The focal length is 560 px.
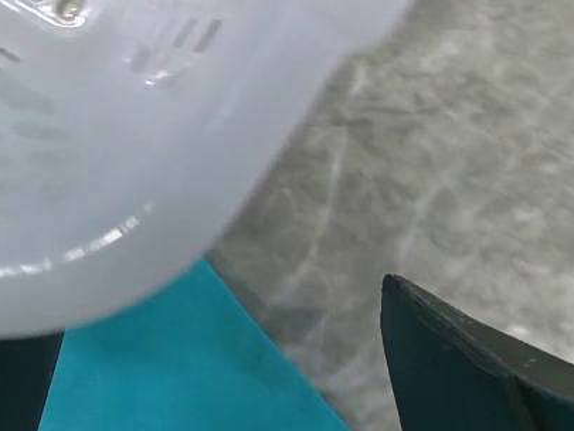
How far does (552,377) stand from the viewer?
8.3 centimetres

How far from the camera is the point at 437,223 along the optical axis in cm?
19.9

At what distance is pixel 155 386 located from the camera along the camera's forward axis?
185 mm

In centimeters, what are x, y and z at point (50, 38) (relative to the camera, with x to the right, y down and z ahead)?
(-6.5, -4.9, 14.8)

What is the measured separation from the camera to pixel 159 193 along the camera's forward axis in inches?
2.66

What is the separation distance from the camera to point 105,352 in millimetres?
179

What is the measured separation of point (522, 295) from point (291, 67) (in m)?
0.176

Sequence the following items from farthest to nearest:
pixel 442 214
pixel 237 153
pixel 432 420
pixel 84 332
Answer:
pixel 442 214 > pixel 84 332 > pixel 432 420 > pixel 237 153

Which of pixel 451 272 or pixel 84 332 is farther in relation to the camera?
pixel 451 272

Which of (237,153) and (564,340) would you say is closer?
(237,153)

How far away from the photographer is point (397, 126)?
188 mm

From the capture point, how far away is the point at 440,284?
0.204m

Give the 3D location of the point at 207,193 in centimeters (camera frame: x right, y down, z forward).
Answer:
(-1.0, -0.3, 6.9)

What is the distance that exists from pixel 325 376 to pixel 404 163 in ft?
0.263

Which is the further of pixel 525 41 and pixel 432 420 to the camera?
pixel 525 41

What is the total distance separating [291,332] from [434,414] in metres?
0.090

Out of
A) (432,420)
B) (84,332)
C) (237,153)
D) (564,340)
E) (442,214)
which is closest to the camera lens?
(237,153)

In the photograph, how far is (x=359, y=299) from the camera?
0.198 metres

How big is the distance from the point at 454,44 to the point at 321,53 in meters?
0.134

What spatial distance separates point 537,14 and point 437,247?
0.278 feet

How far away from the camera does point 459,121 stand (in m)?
0.193

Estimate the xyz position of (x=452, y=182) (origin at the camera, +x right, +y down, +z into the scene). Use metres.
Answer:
(0.057, -0.011, 0.197)

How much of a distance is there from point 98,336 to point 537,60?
0.573ft
